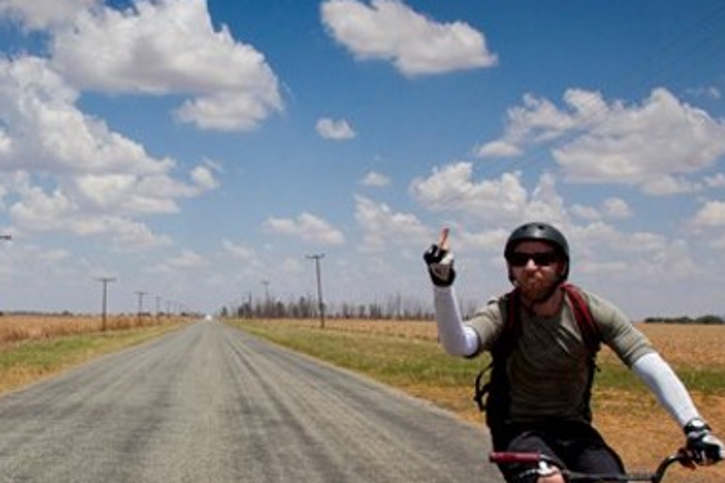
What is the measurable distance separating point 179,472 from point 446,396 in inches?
528

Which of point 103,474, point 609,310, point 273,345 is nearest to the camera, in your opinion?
point 609,310

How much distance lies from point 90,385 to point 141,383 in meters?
1.50

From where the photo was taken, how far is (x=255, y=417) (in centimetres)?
1597

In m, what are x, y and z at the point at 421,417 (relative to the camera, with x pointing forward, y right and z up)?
(17.12, 1.11, -3.50)

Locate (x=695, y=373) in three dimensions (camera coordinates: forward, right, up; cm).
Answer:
(3014, 1062, -448)

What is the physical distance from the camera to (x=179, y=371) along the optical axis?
28.8 m

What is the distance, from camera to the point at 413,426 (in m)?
15.4

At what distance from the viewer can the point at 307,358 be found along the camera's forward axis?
43.1 metres

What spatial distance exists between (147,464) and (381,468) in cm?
293

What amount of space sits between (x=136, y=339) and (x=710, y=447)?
243ft

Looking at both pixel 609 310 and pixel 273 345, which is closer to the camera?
pixel 609 310

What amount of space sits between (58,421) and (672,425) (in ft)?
37.2

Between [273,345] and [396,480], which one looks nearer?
[396,480]

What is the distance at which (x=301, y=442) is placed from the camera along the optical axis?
42.3 ft

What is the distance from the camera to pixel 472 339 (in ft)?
13.8

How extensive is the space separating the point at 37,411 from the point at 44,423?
2024 mm

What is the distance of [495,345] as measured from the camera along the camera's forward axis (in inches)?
173

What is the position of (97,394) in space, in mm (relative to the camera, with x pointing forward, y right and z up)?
(19788, -6348, -3680)

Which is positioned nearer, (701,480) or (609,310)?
(609,310)

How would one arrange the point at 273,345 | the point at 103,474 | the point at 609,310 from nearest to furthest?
the point at 609,310 → the point at 103,474 → the point at 273,345

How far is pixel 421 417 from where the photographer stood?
674 inches

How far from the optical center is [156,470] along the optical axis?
32.5ft
